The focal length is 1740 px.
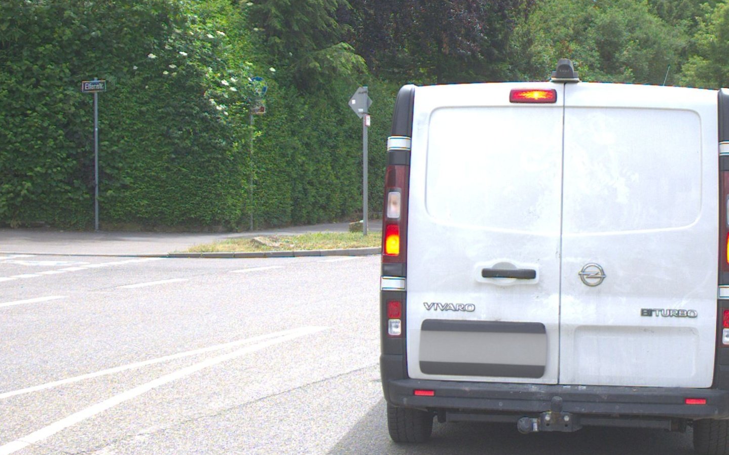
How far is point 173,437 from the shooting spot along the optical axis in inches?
376

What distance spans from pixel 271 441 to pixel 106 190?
2349 cm

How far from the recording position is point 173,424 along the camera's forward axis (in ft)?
32.5

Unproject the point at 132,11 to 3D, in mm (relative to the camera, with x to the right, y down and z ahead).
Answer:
(-4334, -4008, 32460)

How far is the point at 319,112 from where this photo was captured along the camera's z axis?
3635 centimetres

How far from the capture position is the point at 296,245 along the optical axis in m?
28.9

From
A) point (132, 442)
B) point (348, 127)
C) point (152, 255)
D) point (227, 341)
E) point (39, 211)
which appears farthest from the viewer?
point (348, 127)

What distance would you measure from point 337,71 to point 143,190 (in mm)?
5449

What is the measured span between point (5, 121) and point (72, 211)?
2.08 m

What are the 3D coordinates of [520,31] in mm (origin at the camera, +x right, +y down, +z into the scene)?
(4422, -5505, 48941)

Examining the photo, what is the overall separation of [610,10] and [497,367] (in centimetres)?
4672

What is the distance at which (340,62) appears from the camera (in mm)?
35898

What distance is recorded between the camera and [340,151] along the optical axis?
123ft

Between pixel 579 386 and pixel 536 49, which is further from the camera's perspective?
pixel 536 49

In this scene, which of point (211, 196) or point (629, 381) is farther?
point (211, 196)

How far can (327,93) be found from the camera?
37544 millimetres

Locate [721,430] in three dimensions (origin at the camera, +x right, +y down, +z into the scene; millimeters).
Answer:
(1662, 942, 8089)

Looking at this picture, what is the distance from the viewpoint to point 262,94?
33.8 m

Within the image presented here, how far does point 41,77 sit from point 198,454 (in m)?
24.3

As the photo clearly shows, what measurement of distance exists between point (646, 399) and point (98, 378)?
190 inches

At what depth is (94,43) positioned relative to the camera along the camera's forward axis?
3252 centimetres

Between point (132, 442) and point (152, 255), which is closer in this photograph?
point (132, 442)

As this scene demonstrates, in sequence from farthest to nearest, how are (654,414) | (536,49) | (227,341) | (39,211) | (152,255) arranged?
(536,49), (39,211), (152,255), (227,341), (654,414)
